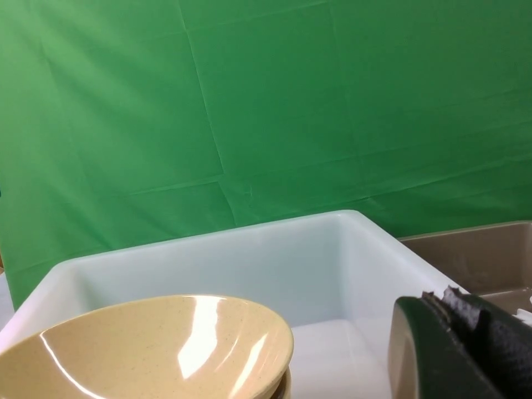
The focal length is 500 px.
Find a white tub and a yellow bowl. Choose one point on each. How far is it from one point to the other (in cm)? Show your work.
White tub: pixel (318, 265), depth ≈ 67.6 cm
Yellow bowl: pixel (183, 347), depth ≈ 44.8 cm
Offset across the image ≈ 16.1 cm
Depth offset = 67.6 − 44.8 = 22.8 cm
Distance = √(offset across the image² + depth offset²) = √(16.1² + 22.8²) = 27.9 cm
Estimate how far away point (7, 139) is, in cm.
70.0
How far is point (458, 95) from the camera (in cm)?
67.5
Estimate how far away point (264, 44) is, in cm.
66.0
